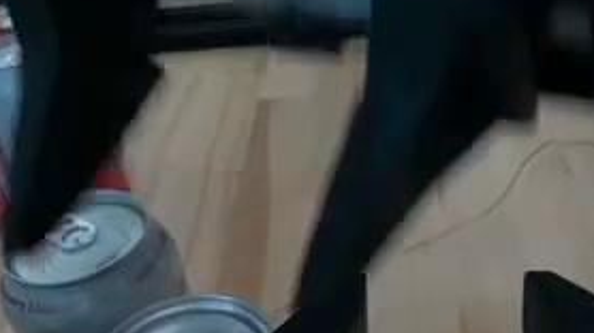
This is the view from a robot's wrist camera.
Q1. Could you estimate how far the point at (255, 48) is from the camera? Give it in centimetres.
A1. ~69.9 centimetres

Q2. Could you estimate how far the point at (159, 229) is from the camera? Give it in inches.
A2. ~11.6 inches

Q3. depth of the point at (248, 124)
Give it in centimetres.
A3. ~57.2 centimetres

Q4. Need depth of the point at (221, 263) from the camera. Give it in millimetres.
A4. ~431 millimetres

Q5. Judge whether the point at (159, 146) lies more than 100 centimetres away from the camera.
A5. no

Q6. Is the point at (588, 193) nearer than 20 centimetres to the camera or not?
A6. no

